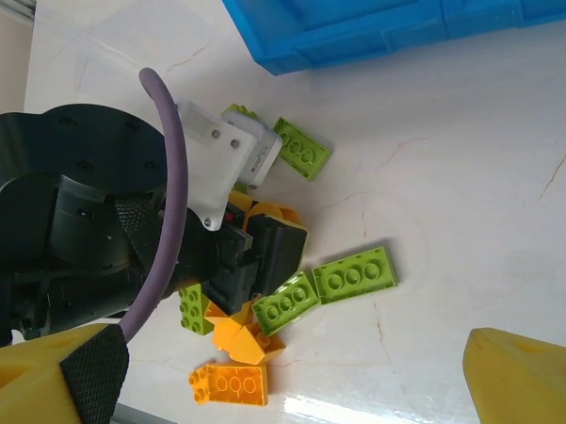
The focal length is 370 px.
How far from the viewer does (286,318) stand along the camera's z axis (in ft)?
1.047

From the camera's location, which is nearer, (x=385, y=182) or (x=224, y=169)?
(x=224, y=169)

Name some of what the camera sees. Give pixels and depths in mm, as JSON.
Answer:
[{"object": "orange plate", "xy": [233, 384], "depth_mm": 329}]

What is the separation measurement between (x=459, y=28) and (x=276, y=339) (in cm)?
28.0

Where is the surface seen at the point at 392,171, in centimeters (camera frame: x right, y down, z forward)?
(8.7, -3.2, 29.4)

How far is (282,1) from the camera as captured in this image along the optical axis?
1.085ft

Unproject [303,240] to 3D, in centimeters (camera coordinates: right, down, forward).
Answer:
(1.6, 2.2, 28.9)

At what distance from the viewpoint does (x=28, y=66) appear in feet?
2.544

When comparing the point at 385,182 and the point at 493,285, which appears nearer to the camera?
the point at 493,285

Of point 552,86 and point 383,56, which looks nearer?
point 552,86

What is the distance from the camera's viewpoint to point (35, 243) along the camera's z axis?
15.6 cm

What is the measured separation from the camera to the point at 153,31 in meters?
0.495

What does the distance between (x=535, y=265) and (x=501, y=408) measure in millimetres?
196

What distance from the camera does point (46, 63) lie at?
66.1 centimetres

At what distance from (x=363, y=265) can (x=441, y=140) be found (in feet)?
0.367

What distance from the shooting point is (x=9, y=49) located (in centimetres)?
74.9

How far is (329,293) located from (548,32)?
243 millimetres

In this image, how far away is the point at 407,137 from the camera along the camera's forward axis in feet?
0.954
